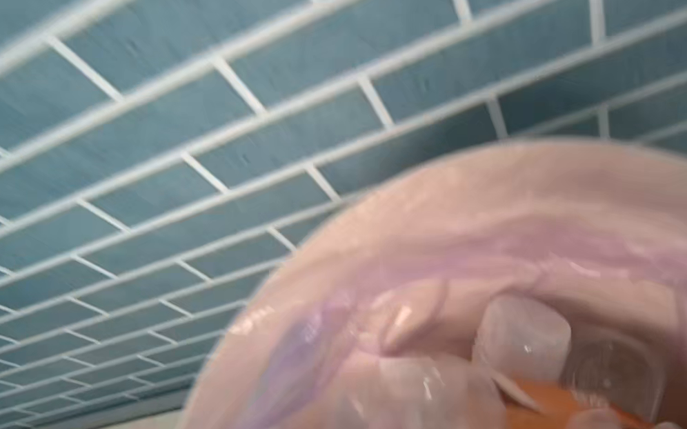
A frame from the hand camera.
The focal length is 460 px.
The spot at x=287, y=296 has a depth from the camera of 22.3 centimeters.
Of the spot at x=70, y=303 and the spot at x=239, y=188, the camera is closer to the spot at x=239, y=188.
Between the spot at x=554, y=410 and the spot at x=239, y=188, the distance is 25.2 centimeters.
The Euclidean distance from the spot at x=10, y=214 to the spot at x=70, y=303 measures 13.1 centimeters.
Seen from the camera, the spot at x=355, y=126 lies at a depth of 31.0 centimeters.
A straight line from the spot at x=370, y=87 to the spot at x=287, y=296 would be 13.0 centimeters long.
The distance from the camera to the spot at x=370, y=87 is 28.8 centimeters.
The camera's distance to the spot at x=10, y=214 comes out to 38.3 centimeters.
